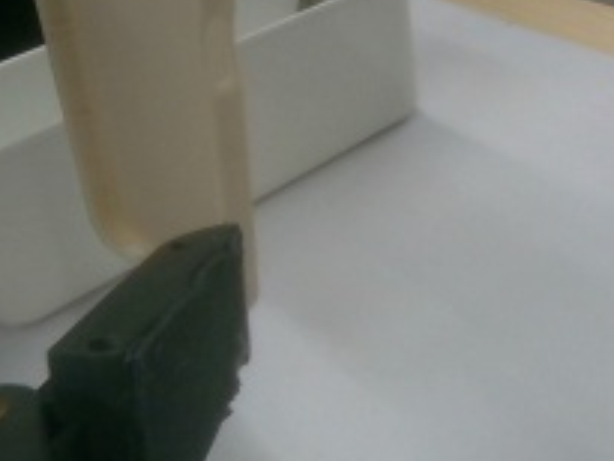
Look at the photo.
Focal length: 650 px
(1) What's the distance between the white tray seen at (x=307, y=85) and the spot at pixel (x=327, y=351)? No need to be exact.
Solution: 15 cm.
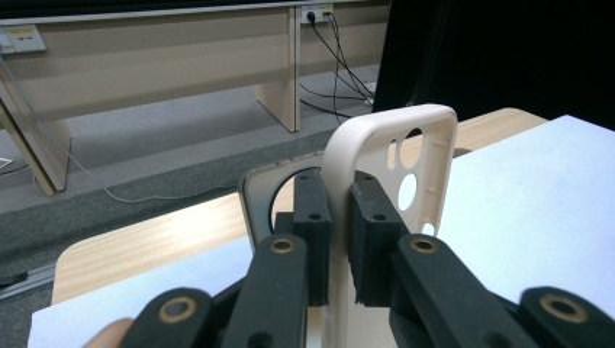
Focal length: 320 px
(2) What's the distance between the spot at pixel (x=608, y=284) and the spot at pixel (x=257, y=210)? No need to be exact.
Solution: 34 cm.
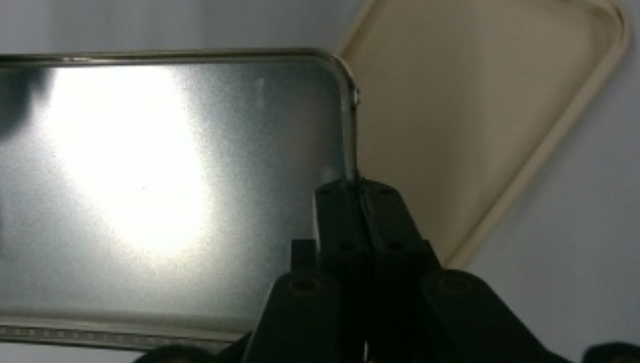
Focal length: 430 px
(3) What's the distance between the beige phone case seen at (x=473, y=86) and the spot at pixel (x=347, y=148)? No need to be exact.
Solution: 8 cm.
